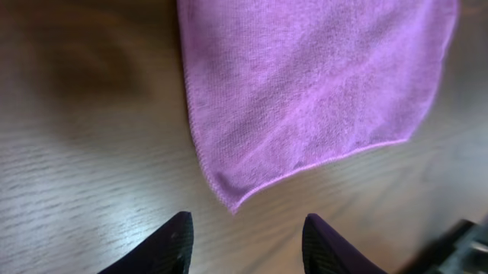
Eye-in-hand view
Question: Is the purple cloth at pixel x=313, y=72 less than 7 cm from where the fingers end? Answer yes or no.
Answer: no

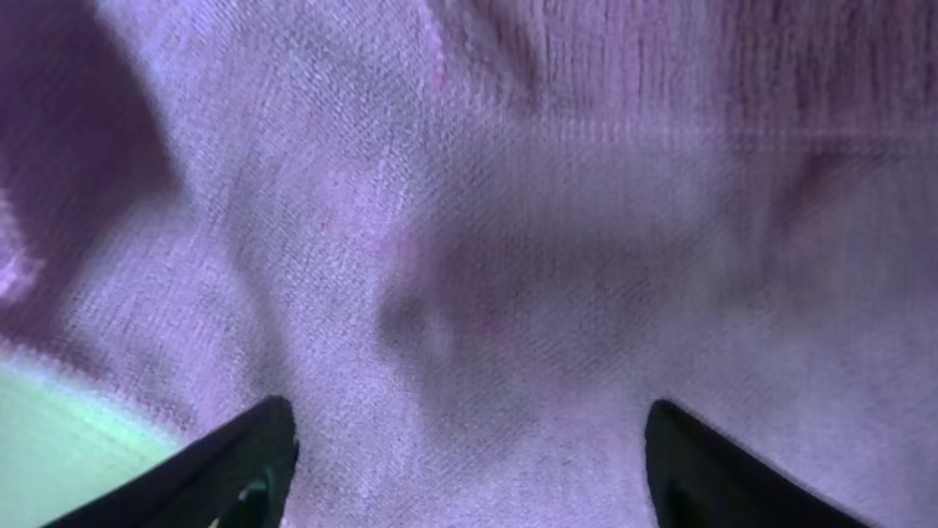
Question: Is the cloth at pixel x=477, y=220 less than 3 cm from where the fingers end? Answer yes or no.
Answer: no

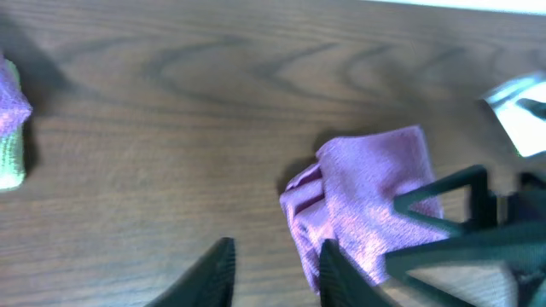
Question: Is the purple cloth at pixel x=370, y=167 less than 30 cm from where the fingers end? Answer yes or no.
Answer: yes

